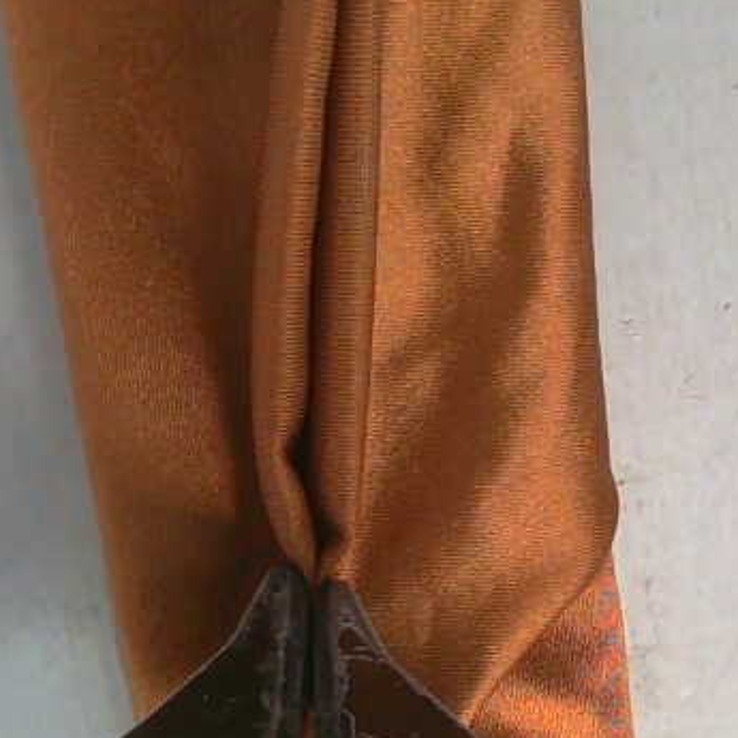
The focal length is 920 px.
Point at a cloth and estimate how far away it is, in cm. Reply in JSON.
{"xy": [304, 135], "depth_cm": 13.5}
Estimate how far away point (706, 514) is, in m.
0.19
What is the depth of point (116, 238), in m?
0.13
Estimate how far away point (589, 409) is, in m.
0.16
